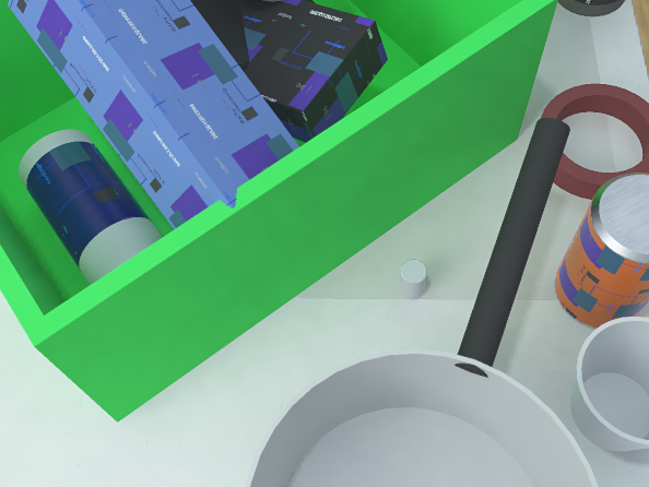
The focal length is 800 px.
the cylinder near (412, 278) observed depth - 59.9 cm
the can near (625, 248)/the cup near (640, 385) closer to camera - the can
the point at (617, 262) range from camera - 51.6 cm
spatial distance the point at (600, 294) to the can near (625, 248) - 6.3 cm
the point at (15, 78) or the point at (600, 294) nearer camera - the point at (600, 294)
